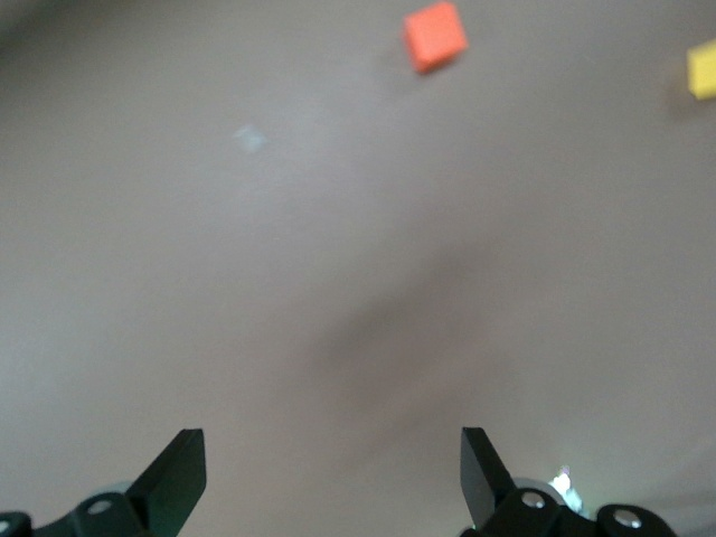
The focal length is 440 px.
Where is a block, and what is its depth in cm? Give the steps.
Position in the image: (436, 39)
Endpoints: (407, 47), (461, 26)
Apparent span = √((461 − 407)² + (47 − 26)²) = 58 px
Physical span ≈ 6.3 cm
Distance = focal length × physical span / apparent span = 440 × 6.3 / 58 = 47.8 cm
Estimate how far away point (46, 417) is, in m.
0.586
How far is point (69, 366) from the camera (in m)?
0.574
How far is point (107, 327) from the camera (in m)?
0.566
